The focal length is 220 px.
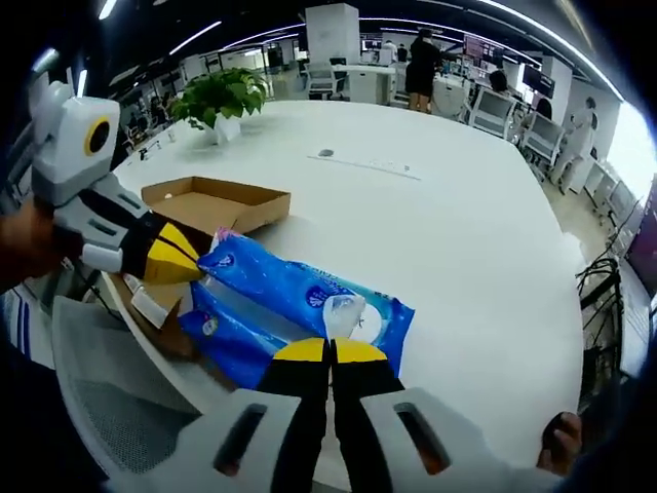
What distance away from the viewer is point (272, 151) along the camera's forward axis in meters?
0.586

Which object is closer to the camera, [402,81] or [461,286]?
[461,286]

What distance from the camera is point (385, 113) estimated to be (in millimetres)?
776

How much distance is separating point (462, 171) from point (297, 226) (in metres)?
0.452

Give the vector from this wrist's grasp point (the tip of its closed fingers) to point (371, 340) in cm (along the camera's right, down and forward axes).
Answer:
(3.4, 4.9, 8.5)

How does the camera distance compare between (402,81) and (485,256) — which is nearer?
(485,256)

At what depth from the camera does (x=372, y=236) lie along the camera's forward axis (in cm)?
35.0

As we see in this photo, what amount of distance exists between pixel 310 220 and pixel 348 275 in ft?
0.432

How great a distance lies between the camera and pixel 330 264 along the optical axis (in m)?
0.321

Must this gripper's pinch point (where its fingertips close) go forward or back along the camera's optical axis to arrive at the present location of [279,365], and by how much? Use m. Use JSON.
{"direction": "back", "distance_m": 0.051}

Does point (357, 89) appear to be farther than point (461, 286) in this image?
Yes

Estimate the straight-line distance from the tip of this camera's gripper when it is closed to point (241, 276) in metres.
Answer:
0.079

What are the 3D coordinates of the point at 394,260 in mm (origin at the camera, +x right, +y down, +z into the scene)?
(99, 27, 317)

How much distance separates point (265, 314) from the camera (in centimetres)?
12.7

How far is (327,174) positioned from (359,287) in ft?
1.026

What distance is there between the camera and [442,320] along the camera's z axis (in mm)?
248

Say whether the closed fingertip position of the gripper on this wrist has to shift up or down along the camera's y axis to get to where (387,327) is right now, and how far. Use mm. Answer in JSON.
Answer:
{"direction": "down", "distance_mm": 38}

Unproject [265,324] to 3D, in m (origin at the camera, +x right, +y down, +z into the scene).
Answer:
(-0.040, 0.051, 0.124)

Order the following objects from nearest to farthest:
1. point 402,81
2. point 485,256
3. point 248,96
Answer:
1. point 485,256
2. point 248,96
3. point 402,81

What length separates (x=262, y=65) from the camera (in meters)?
4.219

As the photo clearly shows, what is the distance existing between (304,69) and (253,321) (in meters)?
3.722

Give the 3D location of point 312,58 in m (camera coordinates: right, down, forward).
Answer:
(-0.415, -4.609, 3.920)

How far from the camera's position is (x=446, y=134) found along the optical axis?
2.105 ft

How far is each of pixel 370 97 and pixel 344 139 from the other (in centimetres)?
271.5

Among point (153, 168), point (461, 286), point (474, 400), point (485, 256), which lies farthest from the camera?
point (153, 168)

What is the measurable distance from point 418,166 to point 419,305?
1.194ft

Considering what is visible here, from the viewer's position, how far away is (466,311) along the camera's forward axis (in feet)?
0.821
